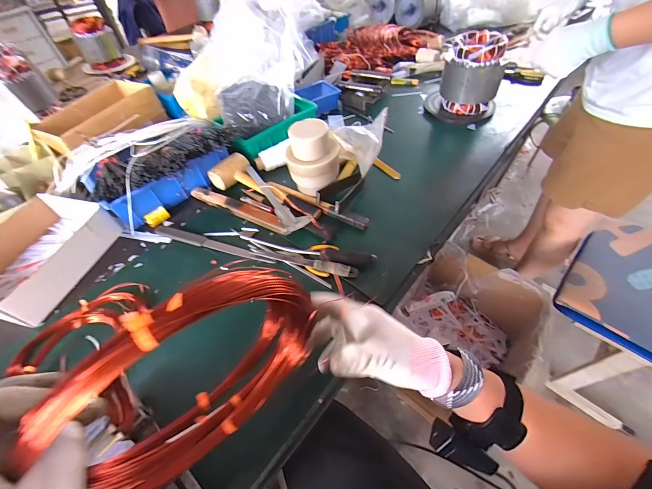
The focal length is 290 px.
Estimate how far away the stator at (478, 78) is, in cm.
80.2
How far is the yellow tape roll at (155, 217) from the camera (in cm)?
64.3
